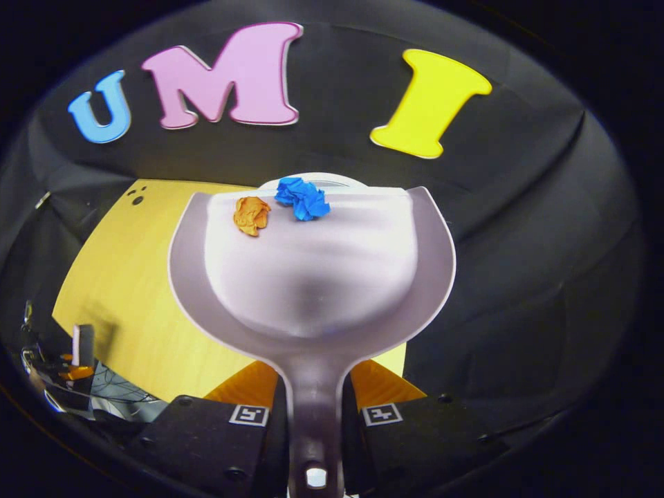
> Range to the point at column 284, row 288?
Approx. 6.1 inches.
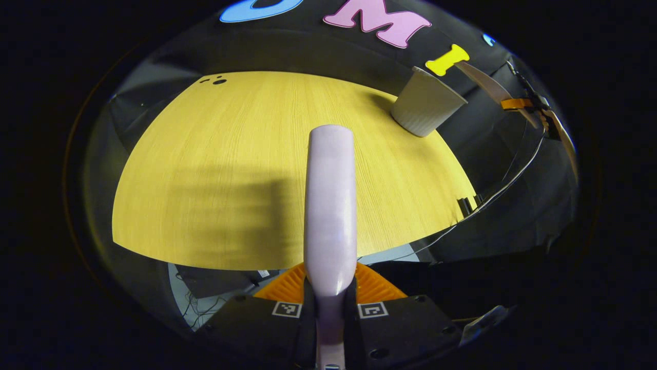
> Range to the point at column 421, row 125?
Approx. 17.9 inches.
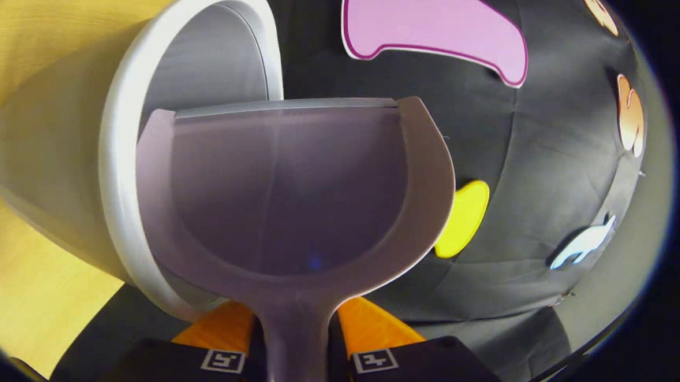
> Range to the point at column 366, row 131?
Approx. 6.4 inches.
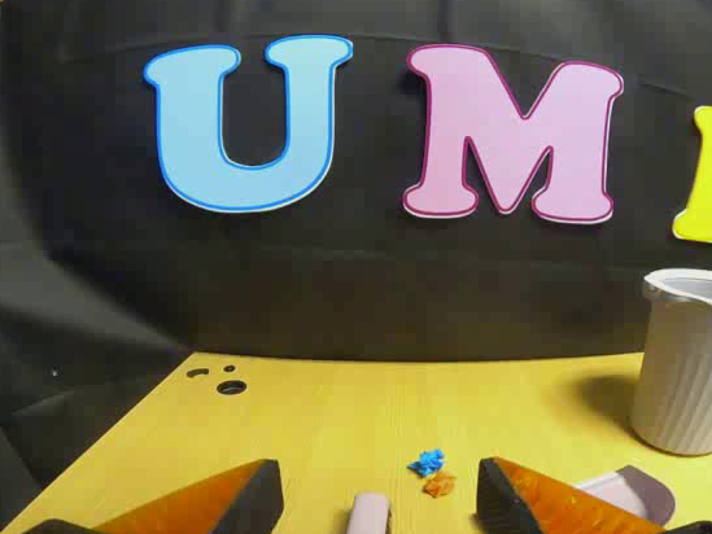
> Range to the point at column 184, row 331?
Approx. 29.4 inches.
